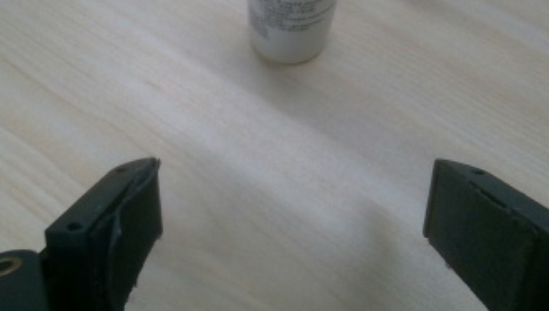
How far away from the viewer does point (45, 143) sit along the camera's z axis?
124mm

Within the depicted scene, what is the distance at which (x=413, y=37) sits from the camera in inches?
5.60

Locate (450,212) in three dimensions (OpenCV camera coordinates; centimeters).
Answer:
(4.1, 1.3, 8.6)

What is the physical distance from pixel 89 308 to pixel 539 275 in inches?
3.06

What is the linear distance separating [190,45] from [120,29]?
29 mm

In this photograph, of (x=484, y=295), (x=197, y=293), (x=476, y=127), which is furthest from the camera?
(x=476, y=127)

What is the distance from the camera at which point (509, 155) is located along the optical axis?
129mm

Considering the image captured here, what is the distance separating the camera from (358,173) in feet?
0.41

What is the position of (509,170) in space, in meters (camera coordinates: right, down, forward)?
(0.081, 0.005, 0.128)

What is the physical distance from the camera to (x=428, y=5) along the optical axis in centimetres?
14.7

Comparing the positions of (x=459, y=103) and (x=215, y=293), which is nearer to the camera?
(x=215, y=293)

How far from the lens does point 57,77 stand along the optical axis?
5.20 inches

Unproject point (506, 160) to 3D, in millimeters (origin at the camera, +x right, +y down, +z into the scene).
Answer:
(81, 2, 129)

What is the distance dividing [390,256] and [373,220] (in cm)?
1.2

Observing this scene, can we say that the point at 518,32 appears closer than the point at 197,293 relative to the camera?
No

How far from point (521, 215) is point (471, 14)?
0.360 feet

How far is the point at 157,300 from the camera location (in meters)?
0.11

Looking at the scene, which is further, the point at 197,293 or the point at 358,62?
the point at 358,62

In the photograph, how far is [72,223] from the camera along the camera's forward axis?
0.06 meters

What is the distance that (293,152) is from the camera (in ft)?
0.41

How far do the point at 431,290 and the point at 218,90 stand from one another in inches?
3.84

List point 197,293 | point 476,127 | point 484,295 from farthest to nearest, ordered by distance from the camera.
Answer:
1. point 476,127
2. point 197,293
3. point 484,295

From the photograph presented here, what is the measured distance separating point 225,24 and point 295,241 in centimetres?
8.7
